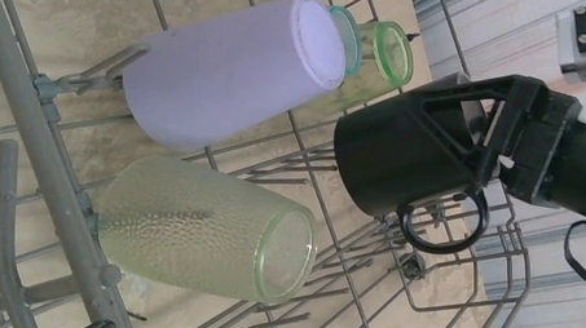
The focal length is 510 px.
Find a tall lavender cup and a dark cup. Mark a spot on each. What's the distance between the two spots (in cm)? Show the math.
Tall lavender cup: at (234, 72), depth: about 30.0 cm
Dark cup: at (408, 156), depth: about 32.7 cm
Difference in the image plane: about 11.7 cm
Depth difference = 32.7 - 30.0 = 2.7 cm
Distance = sqrt(difference in the image plane^2 + depth difference^2) = sqrt(11.7^2 + 2.7^2) = 12.0 cm
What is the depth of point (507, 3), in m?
0.85
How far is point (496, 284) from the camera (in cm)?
86.5
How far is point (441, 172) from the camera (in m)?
0.32
